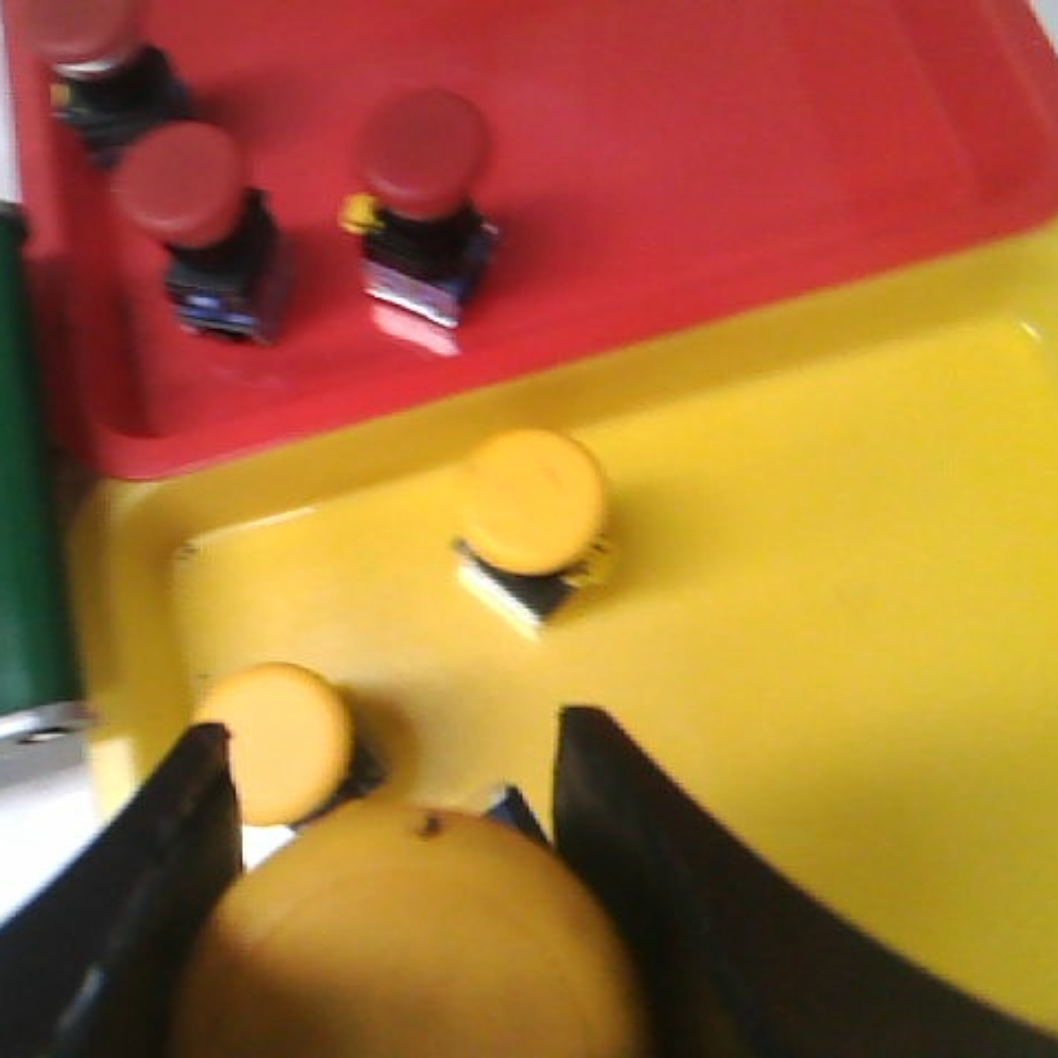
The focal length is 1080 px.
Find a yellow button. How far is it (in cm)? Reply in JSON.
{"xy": [532, 486], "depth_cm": 26.7}
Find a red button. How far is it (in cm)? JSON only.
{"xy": [424, 148], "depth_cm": 29.7}
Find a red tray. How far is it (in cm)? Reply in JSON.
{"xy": [708, 159], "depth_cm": 37.2}
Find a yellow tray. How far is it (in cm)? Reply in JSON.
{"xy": [840, 629], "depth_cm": 32.3}
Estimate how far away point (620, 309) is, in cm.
32.9
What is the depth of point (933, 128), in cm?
36.8
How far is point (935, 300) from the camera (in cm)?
33.8
